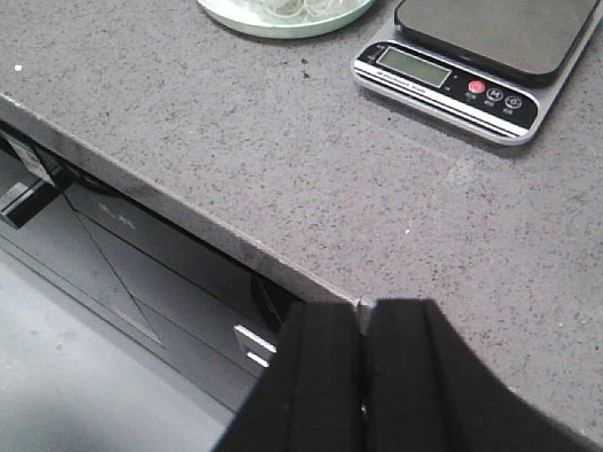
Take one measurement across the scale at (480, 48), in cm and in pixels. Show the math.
Physical span ≈ 14.0 cm
Edge pixels: (404, 0), (568, 73)
Apparent span = √((568 - 404)² + (73 - 0)²) = 180 px
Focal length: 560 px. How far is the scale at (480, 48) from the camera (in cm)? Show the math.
Depth = focal length · physical span / apparent span = 560 · 14.0 / 180 = 43.6 cm
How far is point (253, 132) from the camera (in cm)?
41.6
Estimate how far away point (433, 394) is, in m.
0.083
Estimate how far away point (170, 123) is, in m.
0.421
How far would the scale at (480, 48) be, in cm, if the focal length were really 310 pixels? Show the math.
Depth = focal length · physical span / apparent span = 310 · 14.0 / 180 = 24.1 cm
